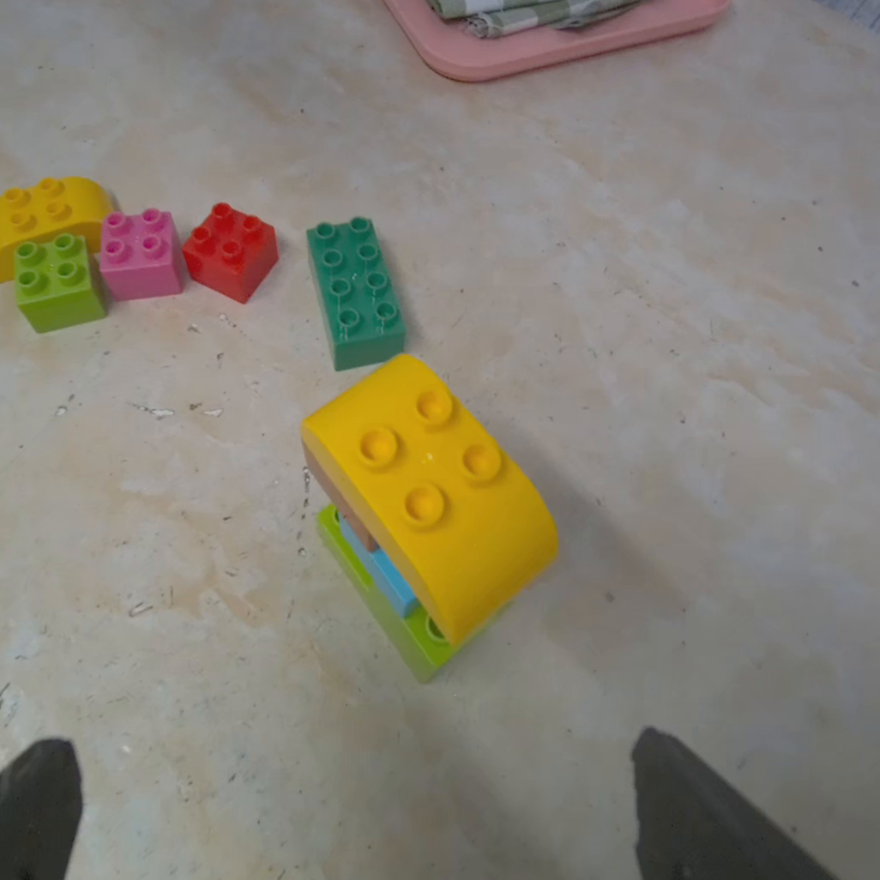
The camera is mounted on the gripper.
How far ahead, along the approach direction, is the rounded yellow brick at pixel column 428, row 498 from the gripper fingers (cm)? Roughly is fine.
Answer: ~4 cm.
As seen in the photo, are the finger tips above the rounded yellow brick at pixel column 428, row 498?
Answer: No.
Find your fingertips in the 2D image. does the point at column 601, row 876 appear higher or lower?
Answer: Lower.
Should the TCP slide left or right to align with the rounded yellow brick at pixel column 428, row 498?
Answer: Right.
